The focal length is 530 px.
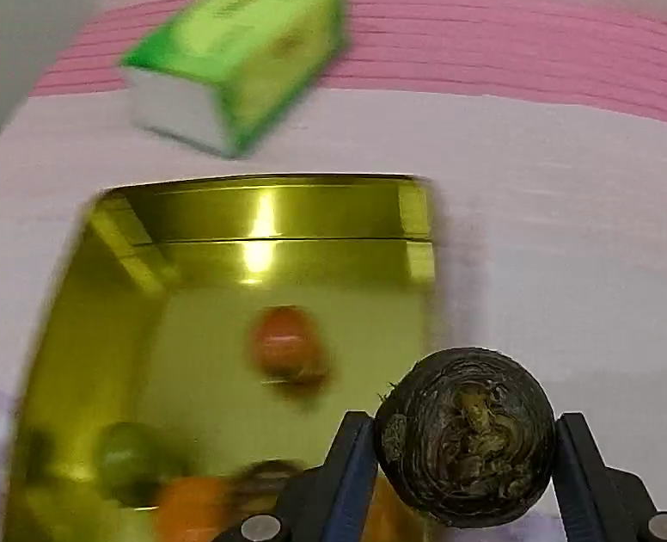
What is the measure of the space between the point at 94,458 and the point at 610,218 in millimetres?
275

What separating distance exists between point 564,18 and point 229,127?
0.28 metres

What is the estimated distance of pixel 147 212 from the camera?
265 mm

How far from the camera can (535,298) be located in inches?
9.23

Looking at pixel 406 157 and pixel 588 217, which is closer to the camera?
pixel 588 217

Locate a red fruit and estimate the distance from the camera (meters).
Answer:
(289, 344), 0.213 meters

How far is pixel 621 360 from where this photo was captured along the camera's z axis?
0.21 metres

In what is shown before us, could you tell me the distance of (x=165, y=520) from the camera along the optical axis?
174 millimetres

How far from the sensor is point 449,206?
0.898ft

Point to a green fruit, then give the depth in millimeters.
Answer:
(125,456), 191 millimeters

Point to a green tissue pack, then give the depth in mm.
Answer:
[241,56], 284 mm

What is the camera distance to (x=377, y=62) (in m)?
0.36

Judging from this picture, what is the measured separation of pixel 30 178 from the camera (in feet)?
1.17

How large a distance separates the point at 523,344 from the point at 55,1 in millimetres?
620

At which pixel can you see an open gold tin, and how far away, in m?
[65, 327], 0.231 m

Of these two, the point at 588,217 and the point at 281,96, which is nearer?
the point at 588,217

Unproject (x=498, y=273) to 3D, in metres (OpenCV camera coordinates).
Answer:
(0.079, 0.001, 0.246)

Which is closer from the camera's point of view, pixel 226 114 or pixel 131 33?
pixel 226 114

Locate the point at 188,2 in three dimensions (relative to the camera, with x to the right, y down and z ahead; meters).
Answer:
(-0.157, -0.261, 0.467)

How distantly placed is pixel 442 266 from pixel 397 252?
0.91 inches

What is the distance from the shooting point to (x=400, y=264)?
256 millimetres
